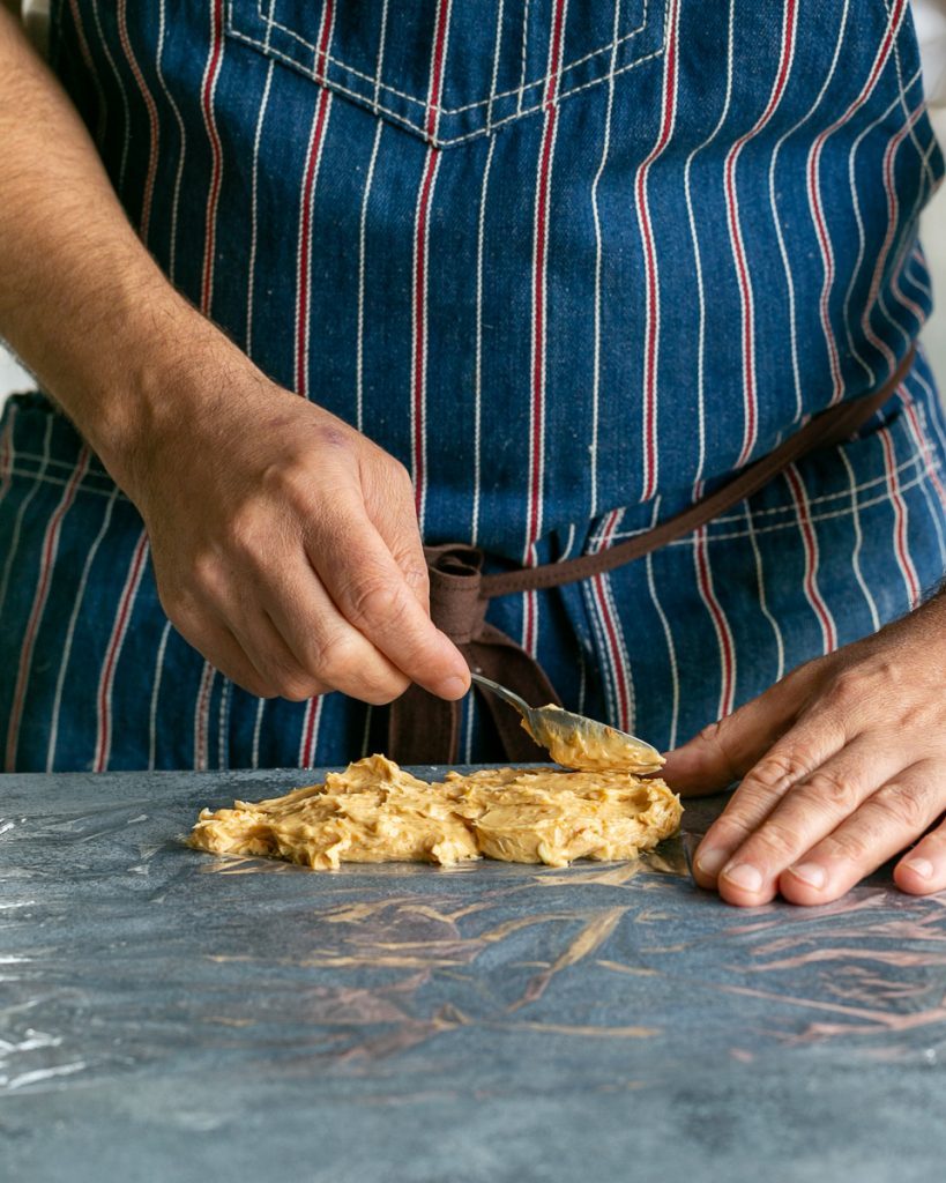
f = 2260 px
- Length of the straight line joining the brown apron tie at (519, 669) and the metal spoon at (578, 737)? In inches, please. A rough figure will do.
- approx. 4 in
